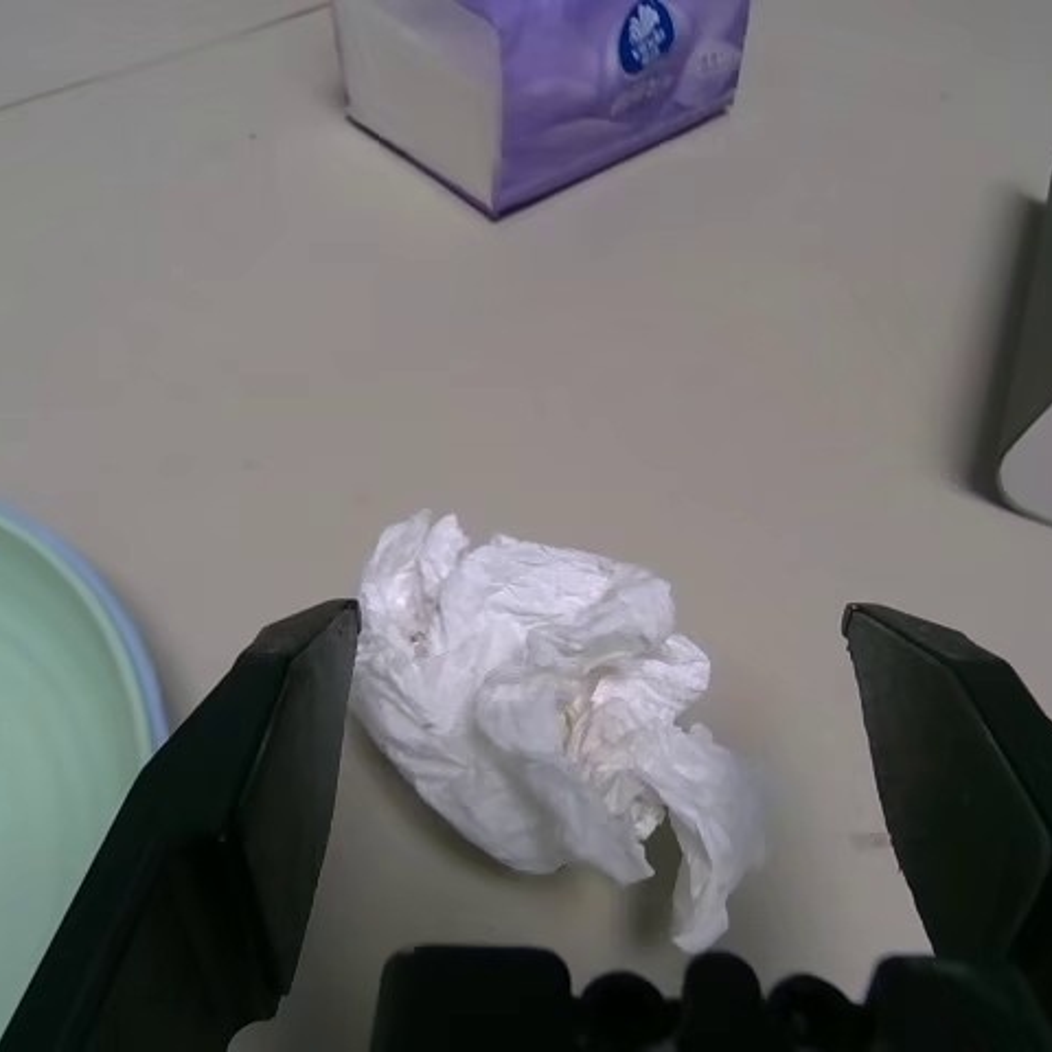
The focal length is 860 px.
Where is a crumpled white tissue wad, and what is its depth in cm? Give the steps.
Position in the image: (555, 715)
Edge pixels: (494, 855), (635, 565)
Apparent size = sqrt((635 - 494)**2 + (855 - 565)**2) = 322 px
True size ~ 5.7 cm
Depth = focal length * true size / apparent size = 860 * 5.7 / 322 = 15.2 cm
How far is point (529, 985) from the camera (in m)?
0.06
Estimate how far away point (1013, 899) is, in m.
0.08
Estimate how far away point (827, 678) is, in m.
0.18
